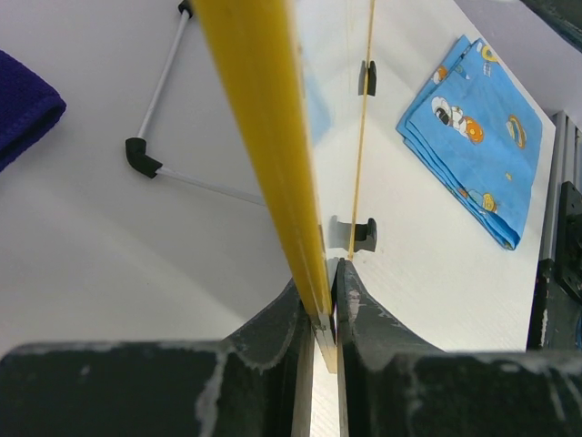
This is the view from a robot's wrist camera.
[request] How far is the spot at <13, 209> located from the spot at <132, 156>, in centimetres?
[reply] Estimated: 6.1 centimeters.
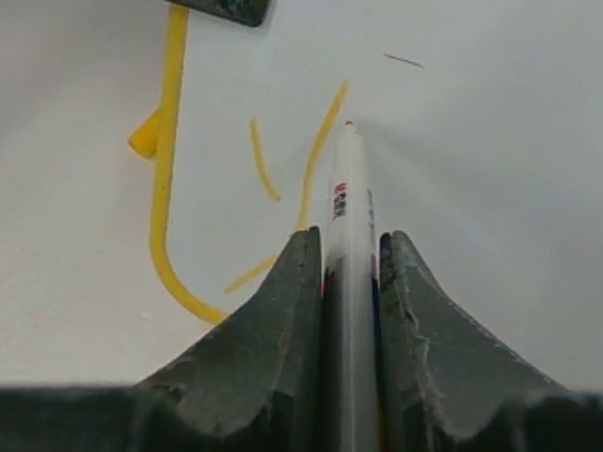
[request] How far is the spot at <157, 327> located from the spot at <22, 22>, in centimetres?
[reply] Estimated: 16.1 centimeters.
